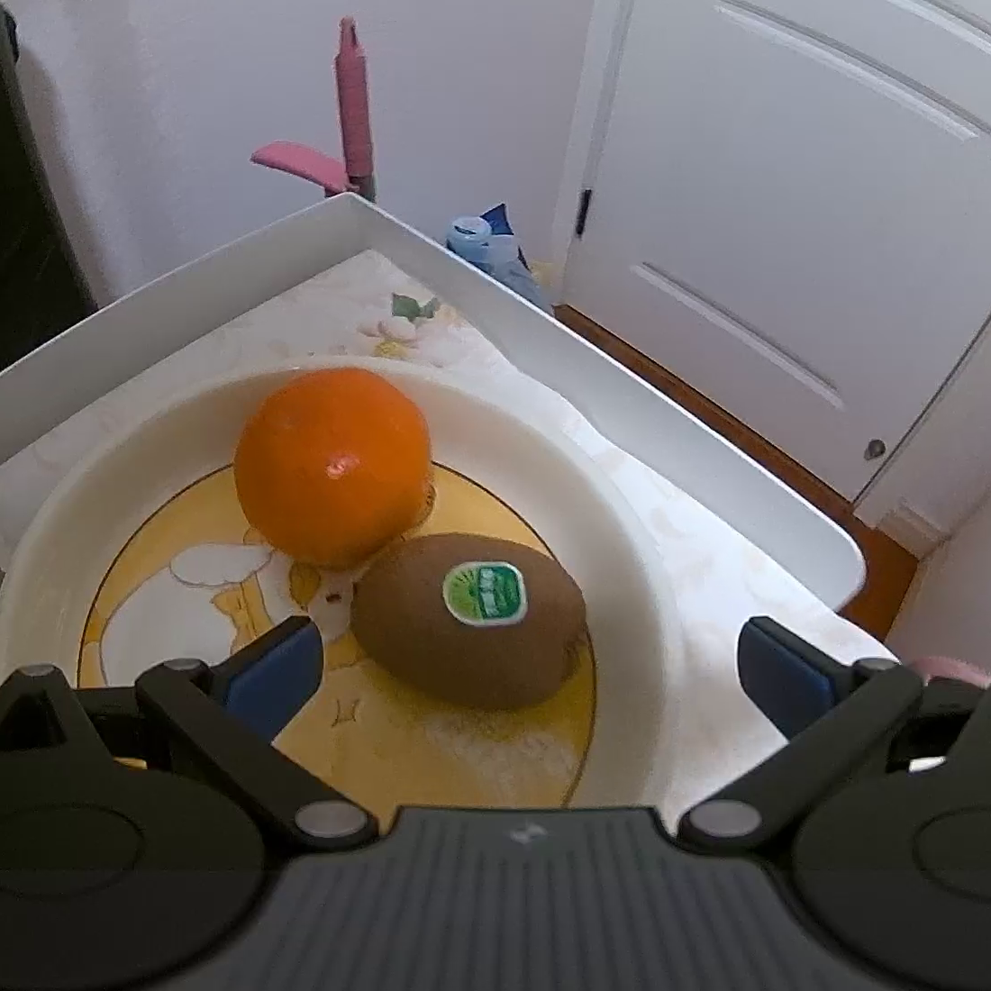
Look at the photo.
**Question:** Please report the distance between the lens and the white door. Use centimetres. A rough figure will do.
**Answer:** 85 centimeters

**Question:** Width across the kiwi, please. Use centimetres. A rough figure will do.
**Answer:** 6 centimeters

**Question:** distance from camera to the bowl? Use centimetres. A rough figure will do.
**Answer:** 18 centimeters

